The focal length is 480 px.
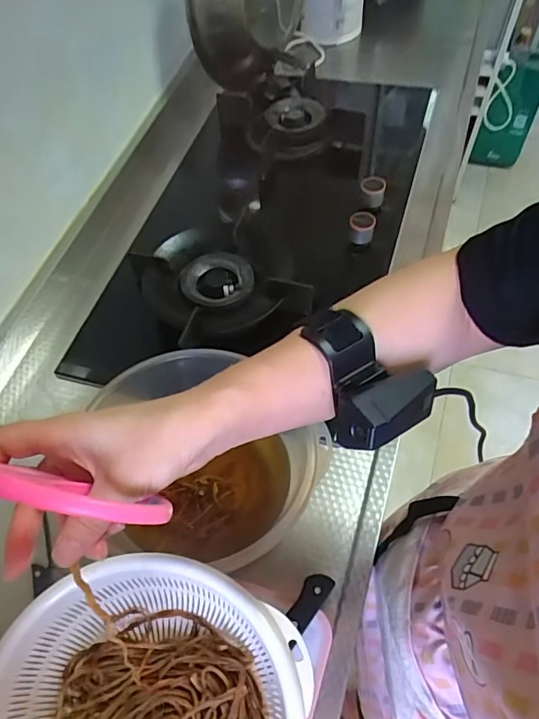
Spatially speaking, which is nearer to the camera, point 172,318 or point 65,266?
point 172,318

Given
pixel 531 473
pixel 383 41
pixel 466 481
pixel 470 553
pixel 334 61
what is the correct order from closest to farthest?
1. pixel 531 473
2. pixel 470 553
3. pixel 466 481
4. pixel 334 61
5. pixel 383 41

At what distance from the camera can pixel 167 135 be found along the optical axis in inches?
39.81

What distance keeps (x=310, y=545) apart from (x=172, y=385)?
0.860 ft

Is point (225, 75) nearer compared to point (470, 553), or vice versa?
point (470, 553)

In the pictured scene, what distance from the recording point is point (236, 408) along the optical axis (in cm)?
26.6

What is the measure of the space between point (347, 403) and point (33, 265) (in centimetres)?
66.6

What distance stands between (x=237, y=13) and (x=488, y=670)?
111.0 centimetres

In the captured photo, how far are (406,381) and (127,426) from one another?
0.17 meters

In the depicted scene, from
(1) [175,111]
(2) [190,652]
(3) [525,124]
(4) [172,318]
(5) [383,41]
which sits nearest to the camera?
(2) [190,652]

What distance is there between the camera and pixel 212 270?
0.77 metres

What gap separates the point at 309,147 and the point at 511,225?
0.68m

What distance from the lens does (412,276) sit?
0.34 m

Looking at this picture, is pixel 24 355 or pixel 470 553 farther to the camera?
pixel 24 355

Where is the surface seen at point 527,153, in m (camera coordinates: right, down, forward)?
(0.992, -0.753, 2.112)

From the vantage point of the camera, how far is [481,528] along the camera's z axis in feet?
1.09

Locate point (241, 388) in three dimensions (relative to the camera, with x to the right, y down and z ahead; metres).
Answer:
(-0.017, 0.020, 0.272)

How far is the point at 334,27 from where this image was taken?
115.4cm

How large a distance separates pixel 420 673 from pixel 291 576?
0.603ft

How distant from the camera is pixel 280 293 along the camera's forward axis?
2.380 feet

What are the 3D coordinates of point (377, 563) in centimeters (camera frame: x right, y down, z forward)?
(12.3, 23.8, 52.1)

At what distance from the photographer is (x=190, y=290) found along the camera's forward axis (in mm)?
751

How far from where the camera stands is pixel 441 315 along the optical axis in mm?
328
